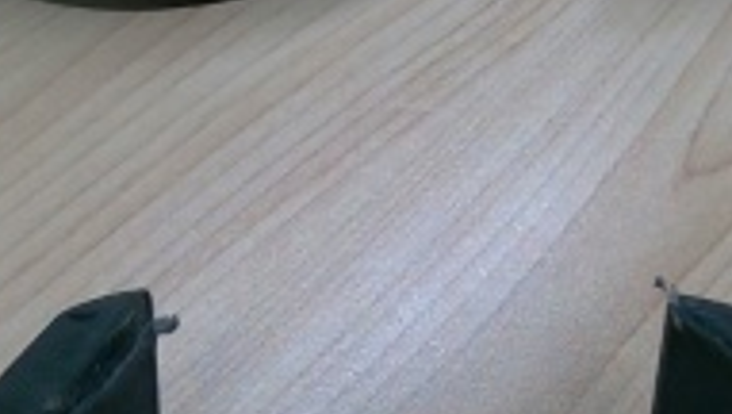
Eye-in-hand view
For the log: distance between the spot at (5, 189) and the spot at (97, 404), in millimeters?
They're about 102 millimeters apart.
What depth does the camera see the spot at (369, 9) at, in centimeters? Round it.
Roughly 19 centimeters.
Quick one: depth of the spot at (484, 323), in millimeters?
138 millimeters from the camera.
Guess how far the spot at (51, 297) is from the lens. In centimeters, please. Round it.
Maybe 15 centimeters.
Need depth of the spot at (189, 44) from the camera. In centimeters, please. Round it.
I'd estimate 19 centimeters.
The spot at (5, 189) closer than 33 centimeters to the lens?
Yes
